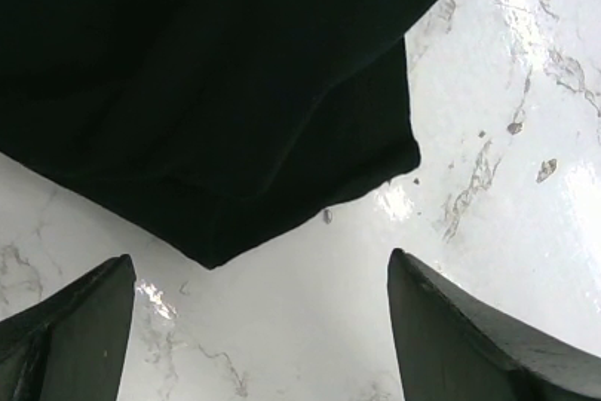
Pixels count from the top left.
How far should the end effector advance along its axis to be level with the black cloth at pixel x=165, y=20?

63 millimetres

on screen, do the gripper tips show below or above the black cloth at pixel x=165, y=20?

below

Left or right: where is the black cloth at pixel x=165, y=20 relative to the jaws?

left

